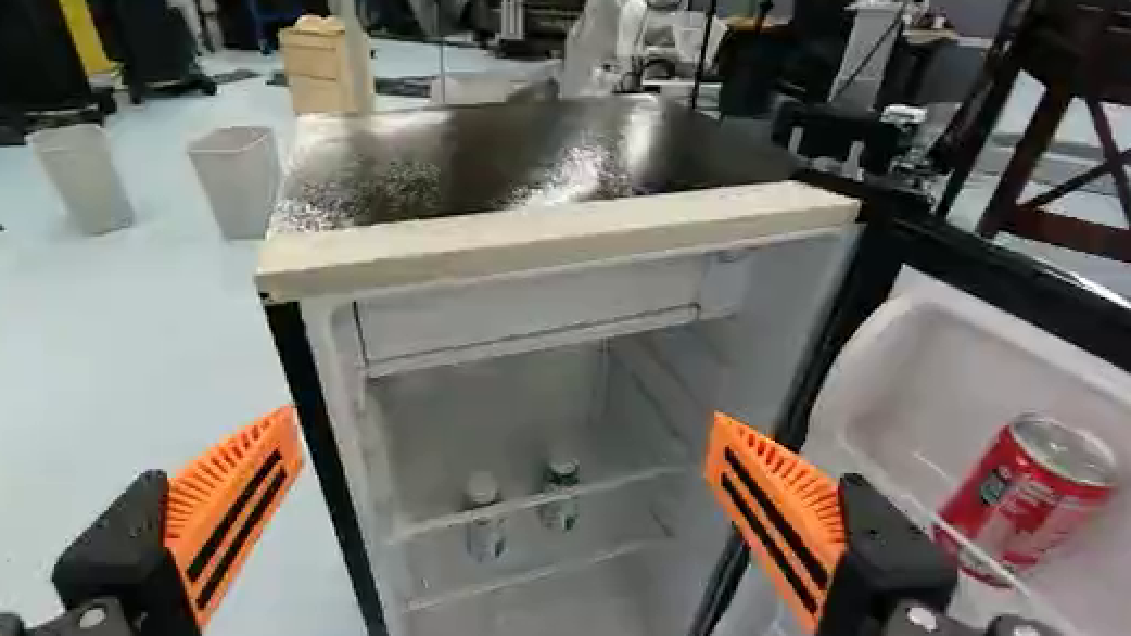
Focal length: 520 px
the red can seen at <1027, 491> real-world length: 9.0 centimetres.
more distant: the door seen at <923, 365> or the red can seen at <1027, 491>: The door.
